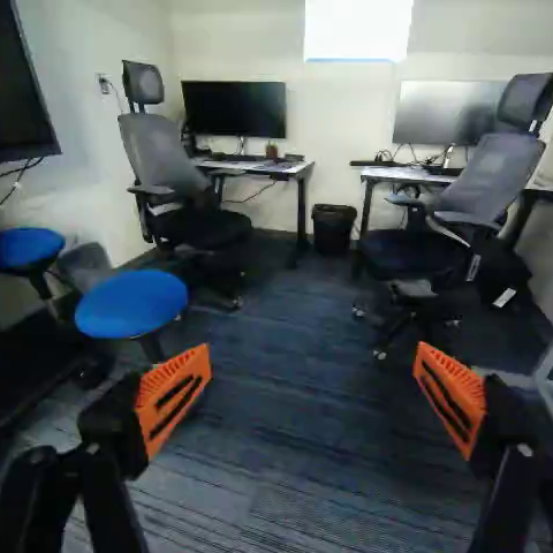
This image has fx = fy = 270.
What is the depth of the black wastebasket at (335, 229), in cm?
229.5
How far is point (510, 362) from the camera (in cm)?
143.7
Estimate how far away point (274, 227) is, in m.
2.762
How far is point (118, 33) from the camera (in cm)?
169.4
